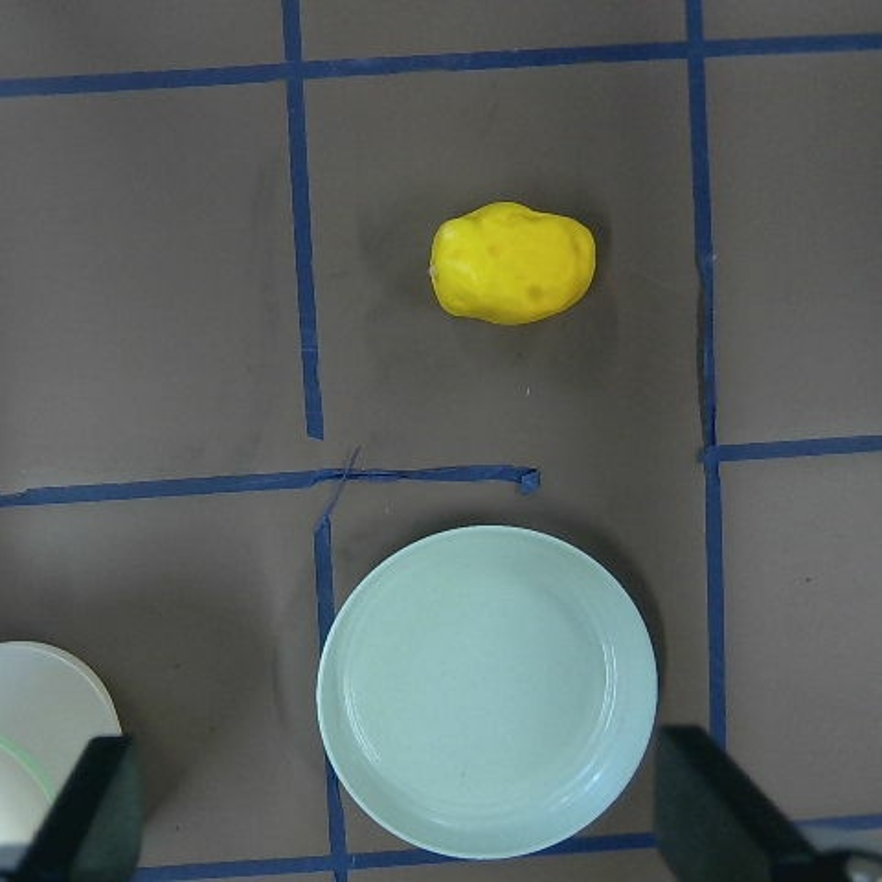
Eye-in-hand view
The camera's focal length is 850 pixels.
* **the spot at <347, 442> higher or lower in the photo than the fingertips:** higher
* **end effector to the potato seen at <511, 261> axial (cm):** 30.3
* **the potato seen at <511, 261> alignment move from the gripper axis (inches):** 3.3 to the right and 5.0 up
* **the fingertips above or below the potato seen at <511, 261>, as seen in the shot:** below
